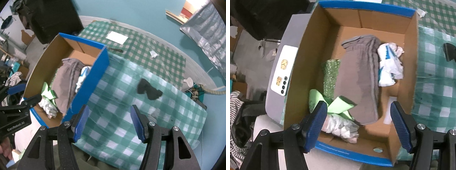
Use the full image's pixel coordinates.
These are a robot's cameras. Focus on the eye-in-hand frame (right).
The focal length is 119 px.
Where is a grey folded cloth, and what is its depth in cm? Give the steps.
Location: (358, 80)
Opposite edges: (336, 79), (378, 80)
Size in the image = sqrt((378 - 336)**2 + (80 - 79)**2) = 42 px
Real size ~ 9.3 cm
Distance from the camera = focal length * real size / size in the image = 119 * 9.3 / 42 = 26.4 cm
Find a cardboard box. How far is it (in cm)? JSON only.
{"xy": [411, 65], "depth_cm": 21.1}
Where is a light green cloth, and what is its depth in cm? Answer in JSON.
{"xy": [337, 105], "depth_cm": 24.8}
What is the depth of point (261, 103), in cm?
80.3
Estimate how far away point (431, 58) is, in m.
0.289
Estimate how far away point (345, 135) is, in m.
0.224
